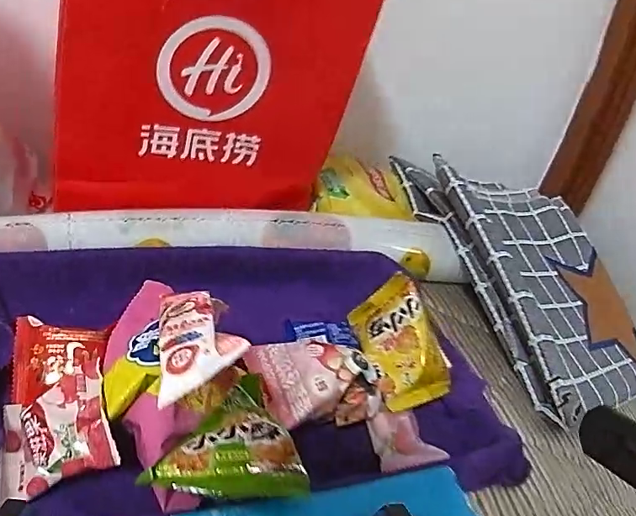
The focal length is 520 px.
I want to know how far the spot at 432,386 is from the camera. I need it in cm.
~33.7 centimeters
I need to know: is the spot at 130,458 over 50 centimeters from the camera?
no
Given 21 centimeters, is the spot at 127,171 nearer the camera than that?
no
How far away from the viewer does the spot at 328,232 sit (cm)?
~44.0 centimeters
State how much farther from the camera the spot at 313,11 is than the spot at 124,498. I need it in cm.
~13.1 centimeters
